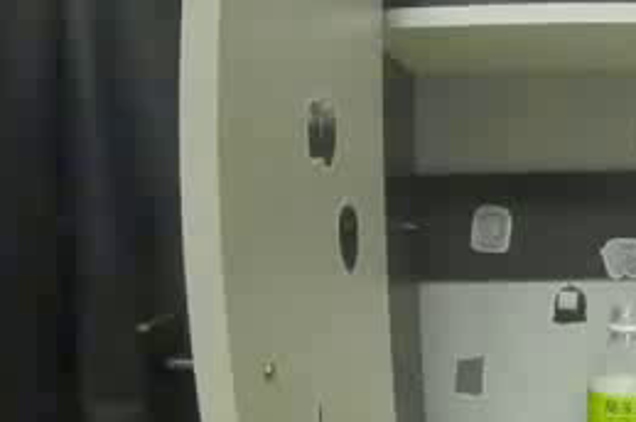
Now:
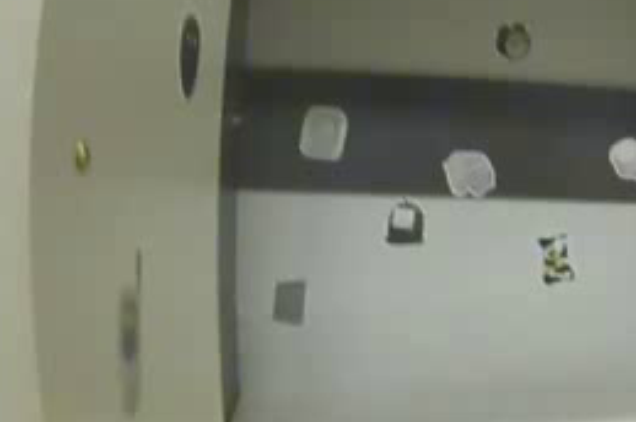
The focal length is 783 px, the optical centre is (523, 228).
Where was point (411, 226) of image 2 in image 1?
[574, 307]
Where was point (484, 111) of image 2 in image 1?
[635, 199]
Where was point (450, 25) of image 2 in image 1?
[597, 121]
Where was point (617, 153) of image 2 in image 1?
out of view
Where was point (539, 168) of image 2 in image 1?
out of view
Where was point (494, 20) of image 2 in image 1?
out of view
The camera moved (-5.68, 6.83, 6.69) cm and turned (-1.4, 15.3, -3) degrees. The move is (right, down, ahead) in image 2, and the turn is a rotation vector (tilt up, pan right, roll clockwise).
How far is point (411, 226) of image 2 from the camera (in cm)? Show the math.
In image 1: (574, 307)
Lens distortion: too large to triangulate
Depth by eye ≈ 67.3 cm
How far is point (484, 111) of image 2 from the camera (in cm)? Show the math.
In image 1: (635, 199)
Lens distortion: too large to triangulate
Depth by eye ≈ 68.5 cm
